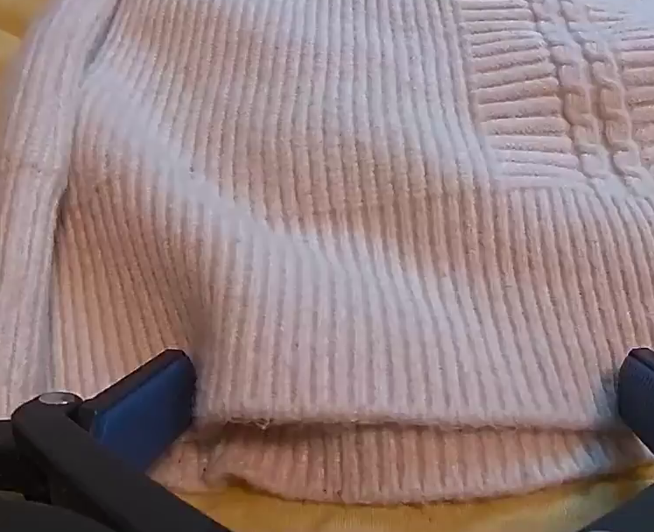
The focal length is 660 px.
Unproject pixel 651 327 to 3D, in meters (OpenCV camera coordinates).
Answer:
(0.083, 0.017, 0.155)

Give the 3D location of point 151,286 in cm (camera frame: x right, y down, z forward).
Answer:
(-4.7, 0.6, 17.4)

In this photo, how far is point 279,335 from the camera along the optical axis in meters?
0.159

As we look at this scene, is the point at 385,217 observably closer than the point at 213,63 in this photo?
Yes

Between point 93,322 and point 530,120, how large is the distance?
148 mm

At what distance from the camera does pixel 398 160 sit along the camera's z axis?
7.53 inches

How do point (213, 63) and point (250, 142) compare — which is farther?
point (213, 63)

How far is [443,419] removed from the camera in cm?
14.3

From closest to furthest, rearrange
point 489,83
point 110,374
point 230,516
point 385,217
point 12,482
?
point 12,482
point 230,516
point 110,374
point 385,217
point 489,83

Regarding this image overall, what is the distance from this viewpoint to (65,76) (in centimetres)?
20.7

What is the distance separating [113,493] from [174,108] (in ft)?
0.537

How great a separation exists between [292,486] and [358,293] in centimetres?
5.3

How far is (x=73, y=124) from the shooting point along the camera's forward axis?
0.197 meters

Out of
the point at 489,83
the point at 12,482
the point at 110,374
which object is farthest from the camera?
the point at 489,83

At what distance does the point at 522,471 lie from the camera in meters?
0.137

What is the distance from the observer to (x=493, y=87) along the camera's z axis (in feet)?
0.702

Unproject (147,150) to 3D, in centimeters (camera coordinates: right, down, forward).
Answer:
(-5.6, -3.5, 19.8)

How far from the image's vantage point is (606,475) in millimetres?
135

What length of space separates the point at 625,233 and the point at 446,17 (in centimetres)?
12.1

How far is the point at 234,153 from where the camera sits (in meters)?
0.199

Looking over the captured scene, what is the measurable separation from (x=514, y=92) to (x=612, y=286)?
82 mm

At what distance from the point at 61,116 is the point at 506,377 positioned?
15.4 cm

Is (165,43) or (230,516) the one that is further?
(165,43)
